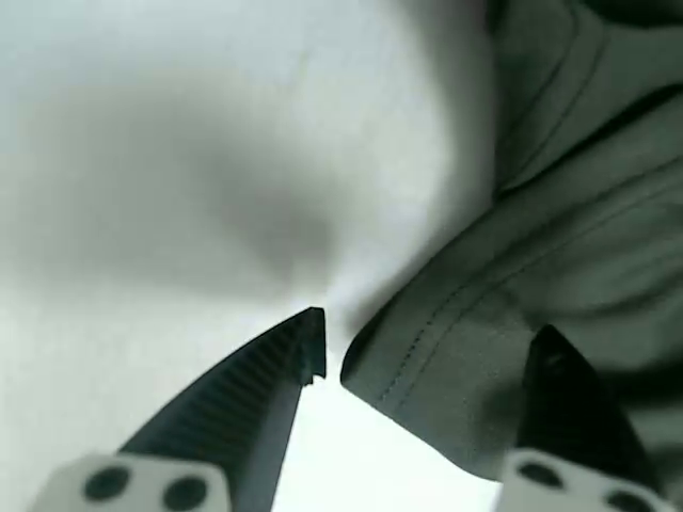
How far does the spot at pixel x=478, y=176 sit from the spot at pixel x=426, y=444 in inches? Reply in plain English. Roughly 3.3 in.
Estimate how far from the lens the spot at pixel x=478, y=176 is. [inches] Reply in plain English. The camera is 4.9 in from the spot at pixel x=478, y=176.
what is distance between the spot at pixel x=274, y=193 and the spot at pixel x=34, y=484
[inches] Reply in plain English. It comes to 4.6 in.
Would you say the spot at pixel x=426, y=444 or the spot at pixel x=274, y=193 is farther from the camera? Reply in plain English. The spot at pixel x=426, y=444, by depth.
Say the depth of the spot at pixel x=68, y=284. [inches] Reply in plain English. Around 5.0 in.
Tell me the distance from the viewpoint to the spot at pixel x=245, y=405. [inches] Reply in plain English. About 3.7 in.
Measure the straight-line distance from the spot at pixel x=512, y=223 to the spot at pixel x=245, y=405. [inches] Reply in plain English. It comes to 3.1 in.
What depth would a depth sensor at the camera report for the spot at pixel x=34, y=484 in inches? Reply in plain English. About 5.7 in from the camera.
